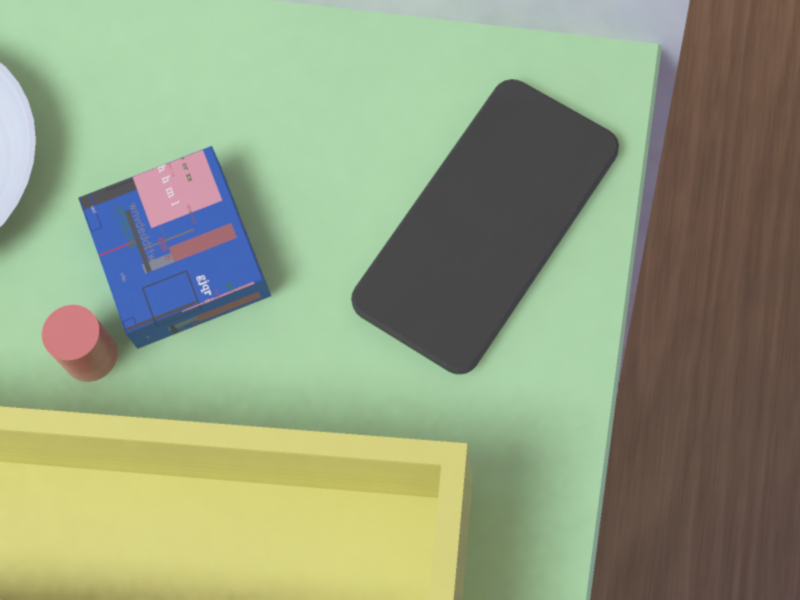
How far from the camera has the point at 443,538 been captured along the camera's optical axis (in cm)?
71.9

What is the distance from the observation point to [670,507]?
57.84 inches

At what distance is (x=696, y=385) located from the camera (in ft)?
4.933

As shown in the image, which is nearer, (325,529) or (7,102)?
(325,529)

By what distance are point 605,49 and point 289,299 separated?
0.214 m

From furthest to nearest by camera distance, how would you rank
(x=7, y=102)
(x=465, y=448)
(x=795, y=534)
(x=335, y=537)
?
(x=795, y=534)
(x=7, y=102)
(x=335, y=537)
(x=465, y=448)

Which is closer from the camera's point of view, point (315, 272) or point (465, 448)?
point (465, 448)

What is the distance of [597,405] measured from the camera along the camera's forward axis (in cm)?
81.0

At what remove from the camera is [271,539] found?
797 millimetres

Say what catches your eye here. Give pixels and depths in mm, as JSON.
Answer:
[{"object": "box", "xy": [173, 247], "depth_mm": 825}]

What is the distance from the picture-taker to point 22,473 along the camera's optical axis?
81.8cm

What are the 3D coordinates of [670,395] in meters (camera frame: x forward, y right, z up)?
(1.502, 0.247, -0.087)

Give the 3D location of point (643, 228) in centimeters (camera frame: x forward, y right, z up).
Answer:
(112.0, 16.5, 4.9)

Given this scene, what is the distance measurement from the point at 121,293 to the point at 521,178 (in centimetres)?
21.0

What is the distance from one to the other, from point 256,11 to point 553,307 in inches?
9.18

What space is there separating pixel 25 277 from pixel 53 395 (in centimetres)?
6.7

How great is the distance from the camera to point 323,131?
86.9 cm

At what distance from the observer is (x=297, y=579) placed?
790 mm
